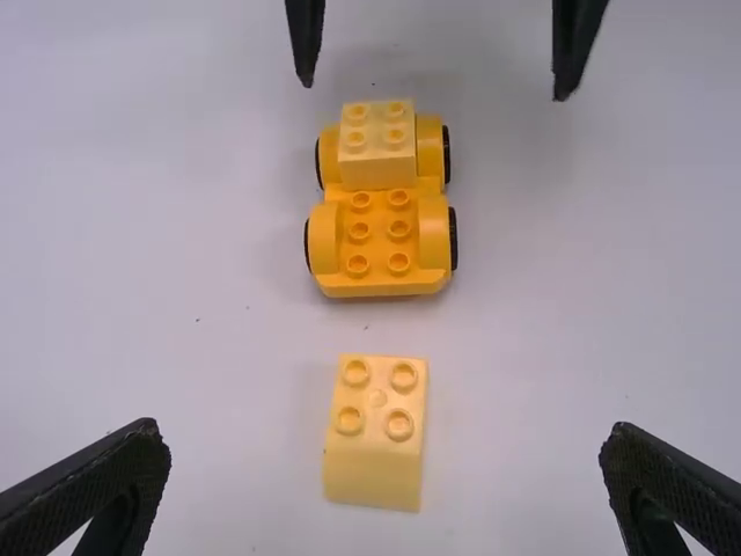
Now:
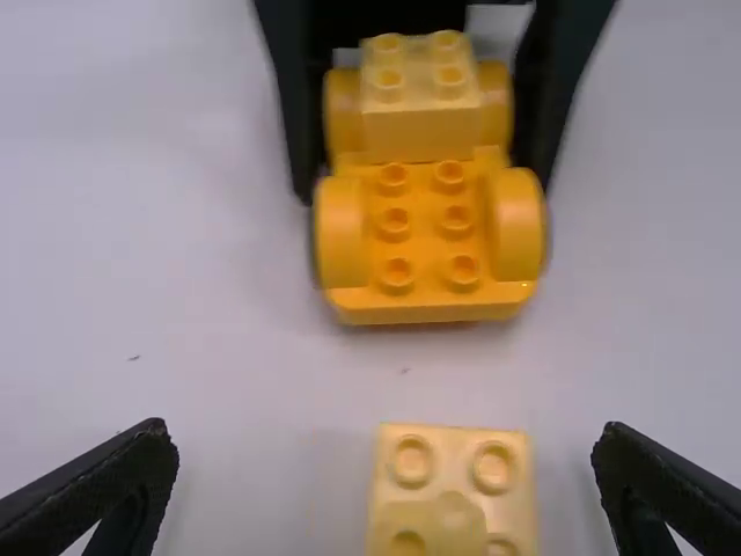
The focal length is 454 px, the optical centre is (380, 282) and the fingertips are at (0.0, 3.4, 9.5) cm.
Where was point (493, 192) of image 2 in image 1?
[418, 213]
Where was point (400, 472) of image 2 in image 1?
[348, 378]
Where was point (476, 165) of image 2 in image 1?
[416, 191]
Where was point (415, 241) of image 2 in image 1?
[372, 243]
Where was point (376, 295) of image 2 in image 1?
[345, 278]
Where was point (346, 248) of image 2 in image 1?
[325, 249]
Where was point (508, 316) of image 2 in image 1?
[434, 291]
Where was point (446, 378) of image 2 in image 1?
[391, 331]
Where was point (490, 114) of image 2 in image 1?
[427, 155]
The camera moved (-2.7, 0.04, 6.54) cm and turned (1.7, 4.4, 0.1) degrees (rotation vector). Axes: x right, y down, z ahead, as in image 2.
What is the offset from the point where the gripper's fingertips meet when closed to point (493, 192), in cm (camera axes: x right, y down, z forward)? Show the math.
In image 1: (418, 213)
Lens distortion: small
Without the rotation = (418, 213) rotated by (-1.7, -4.4, -0.1) degrees = (383, 227)
Parallax in x = 383 - 493 = -110 px
Pixels from centre = 383 - 380 = 3 px
Depth = (focal length * move right - pixels from centre * move ahead) / parallax = (454 * (-2.7) - 3 * 6.54) / (-110) = (-1225.8 - 19.62) / (-110) = -1245.42 / (-110) = 11.3 cm
Right of the camera = (x - centre x) * depth / focal length = (493 - 380) * 11.3 / 454 = 2.8 cm
Down from the camera = (y - centre y) * depth / focal length = (192 - 282) * 11.3 / 454 = -2.2 cm
From the fingertips = (right, down, depth) - fingertips = (2.8, -2.2, 11.3) - (0.0, 3.4, 9.5) = (2.8, -5.6, 1.8) cm
Between the fingers? no
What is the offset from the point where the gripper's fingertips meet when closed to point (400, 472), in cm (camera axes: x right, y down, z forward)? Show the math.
In image 1: (348, 378)
Lens distortion: small
Without the rotation = (348, 378) rotated by (-1.7, -4.4, -0.1) degrees = (313, 393)
Parallax in x = 313 - 400 = -87 px
Pixels from centre = 313 - 380 = -67 px
Depth = (focal length * move right - pixels from centre * move ahead) / parallax = (454 * (-2.7) - (-67) * 6.54) / (-87) = (-1225.8 - (-438.18)) / (-87) = -787.62 / (-87) = 9.1 cm
Right of the camera = (x - centre x) * depth / focal length = (400 - 380) * 9.1 / 454 = 0.4 cm
Down from the camera = (y - centre y) * depth / focal length = (472 - 282) * 9.1 / 454 = 3.8 cm
From the fingertips = (right, down, depth) - fingertips = (0.4, 3.8, 9.1) - (0.0, 3.4, 9.5) = (0.4, 0.4, -0.4) cm
Between the fingers? yes
